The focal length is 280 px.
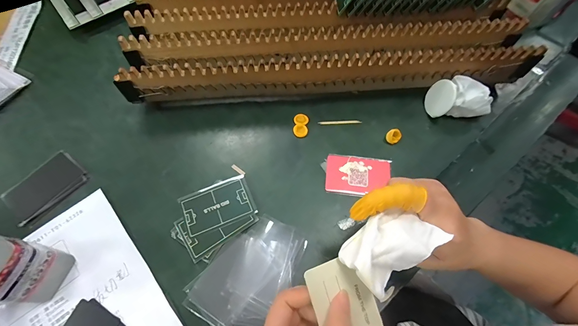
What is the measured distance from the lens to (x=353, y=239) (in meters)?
0.23

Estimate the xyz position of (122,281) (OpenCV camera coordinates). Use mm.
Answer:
(-192, 136, 316)

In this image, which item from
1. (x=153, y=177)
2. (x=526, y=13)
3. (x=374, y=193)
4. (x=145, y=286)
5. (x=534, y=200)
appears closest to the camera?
(x=374, y=193)

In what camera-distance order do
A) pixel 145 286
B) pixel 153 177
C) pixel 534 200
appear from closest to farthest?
pixel 145 286
pixel 153 177
pixel 534 200

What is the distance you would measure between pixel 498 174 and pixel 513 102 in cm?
12.9

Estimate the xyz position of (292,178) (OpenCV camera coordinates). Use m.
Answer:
(0.004, 0.021, 0.371)

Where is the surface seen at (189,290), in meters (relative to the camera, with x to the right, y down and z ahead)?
(-0.112, 0.143, 0.308)

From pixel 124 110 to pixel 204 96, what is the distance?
12.8 centimetres

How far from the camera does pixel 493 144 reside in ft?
1.35

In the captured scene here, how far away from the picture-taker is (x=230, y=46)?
39.7cm

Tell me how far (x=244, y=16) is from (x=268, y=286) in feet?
1.25

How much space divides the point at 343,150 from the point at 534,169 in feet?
4.25

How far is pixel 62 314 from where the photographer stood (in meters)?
0.30

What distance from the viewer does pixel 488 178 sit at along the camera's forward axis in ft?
1.31

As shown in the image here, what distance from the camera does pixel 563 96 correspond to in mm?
442

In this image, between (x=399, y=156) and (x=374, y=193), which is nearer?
(x=374, y=193)

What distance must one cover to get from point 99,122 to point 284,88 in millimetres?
281

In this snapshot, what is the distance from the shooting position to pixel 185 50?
1.308 ft

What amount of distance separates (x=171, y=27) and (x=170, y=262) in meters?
0.34

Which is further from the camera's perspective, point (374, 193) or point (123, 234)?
point (123, 234)

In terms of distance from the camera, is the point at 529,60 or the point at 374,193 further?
the point at 529,60

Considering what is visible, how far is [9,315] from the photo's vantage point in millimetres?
300

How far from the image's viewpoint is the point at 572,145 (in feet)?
4.00
